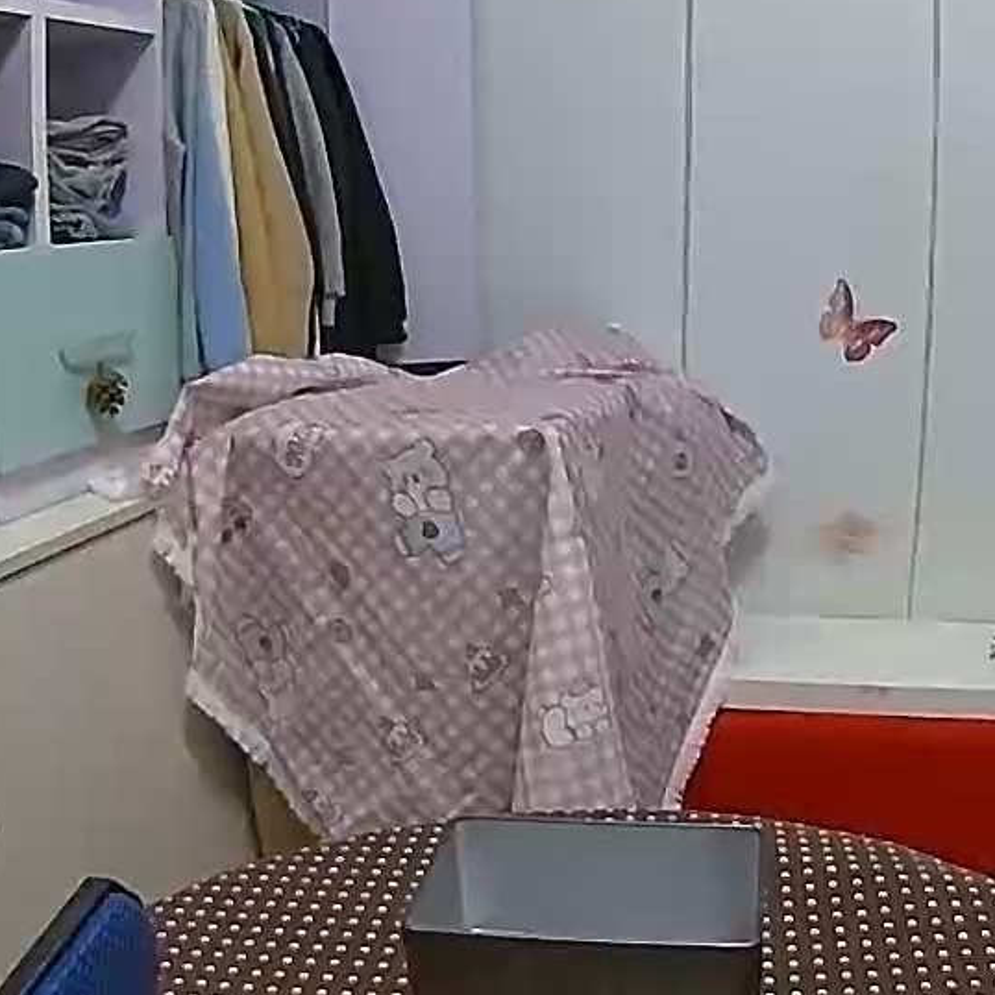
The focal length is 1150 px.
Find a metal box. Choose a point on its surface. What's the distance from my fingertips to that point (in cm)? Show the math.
Where the fingertips would meet: at (616, 889), depth ≈ 12.9 cm
Metal box: at (555, 940), depth ≈ 42.0 cm
Forward = object depth − fingertip depth = 42.0 − 12.9 = 29.1 cm
Right of the fingertips ≈ -2.0 cm
Down from the fingertips ≈ 10.3 cm
Distance = √(forward² + right² + down²) = √(29.1² + (-2.0)² + 10.3²) = 30.9 cm
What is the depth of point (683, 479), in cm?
156.1
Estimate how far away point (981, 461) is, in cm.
178.1
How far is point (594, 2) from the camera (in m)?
1.694
